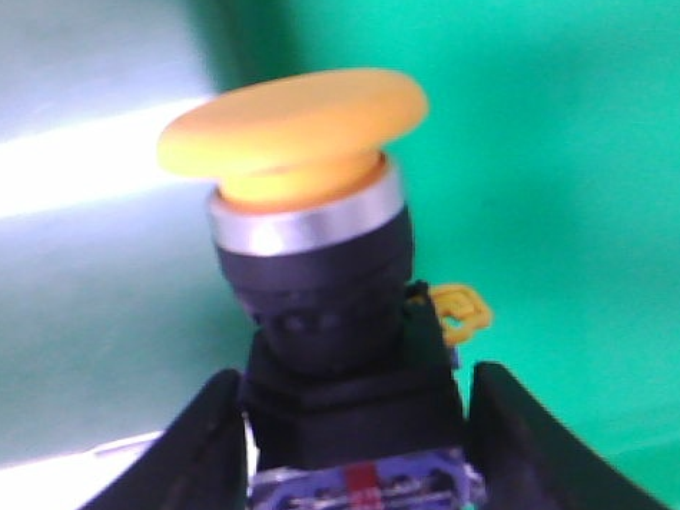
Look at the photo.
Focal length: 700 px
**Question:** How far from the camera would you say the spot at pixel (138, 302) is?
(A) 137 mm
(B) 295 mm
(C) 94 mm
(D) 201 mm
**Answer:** (D)

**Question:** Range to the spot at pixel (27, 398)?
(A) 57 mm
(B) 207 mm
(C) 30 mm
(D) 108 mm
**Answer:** (B)

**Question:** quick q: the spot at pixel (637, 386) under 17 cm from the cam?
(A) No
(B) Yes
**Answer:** (A)

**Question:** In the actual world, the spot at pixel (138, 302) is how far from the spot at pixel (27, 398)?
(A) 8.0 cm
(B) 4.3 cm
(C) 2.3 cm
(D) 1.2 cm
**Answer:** (B)

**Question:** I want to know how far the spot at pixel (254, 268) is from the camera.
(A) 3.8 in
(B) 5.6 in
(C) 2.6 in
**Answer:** (A)

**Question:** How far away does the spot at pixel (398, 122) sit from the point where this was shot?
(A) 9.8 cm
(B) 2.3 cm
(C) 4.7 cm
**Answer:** (A)

